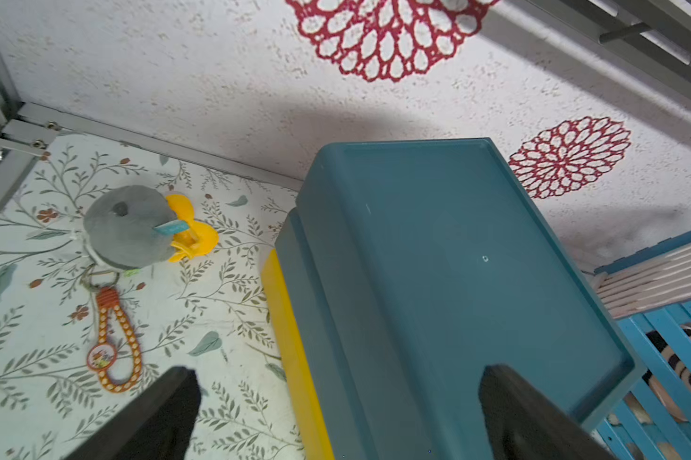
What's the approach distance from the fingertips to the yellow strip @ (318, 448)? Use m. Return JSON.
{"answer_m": 0.089}
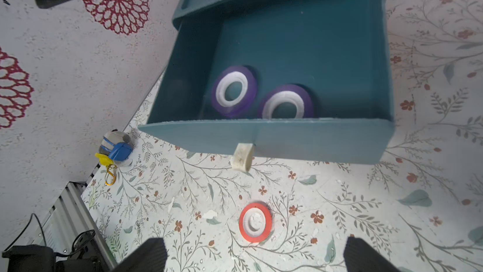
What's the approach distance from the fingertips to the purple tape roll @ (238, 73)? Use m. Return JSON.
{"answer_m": 0.151}
